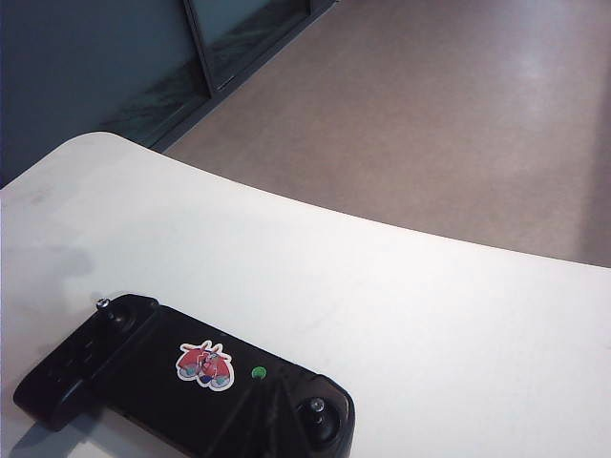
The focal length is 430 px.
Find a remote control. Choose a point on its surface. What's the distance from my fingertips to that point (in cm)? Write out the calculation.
Where the fingertips would meet: pixel (270, 396), depth ≈ 9.6 cm
Remote control: pixel (144, 366), depth ≈ 30.9 cm
Ahead = object depth - fingertip depth = 30.9 - 9.6 = 21.3 cm
Right of the fingertips ≈ -10.9 cm
Down from the fingertips ≈ 6.2 cm
Straight-line distance = √(ahead² + right² + down²) = √(21.3² + (-10.9)² + 6.2²) = 24.7 cm
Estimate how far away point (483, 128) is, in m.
1.653
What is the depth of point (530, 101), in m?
1.739
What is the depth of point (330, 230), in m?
0.417
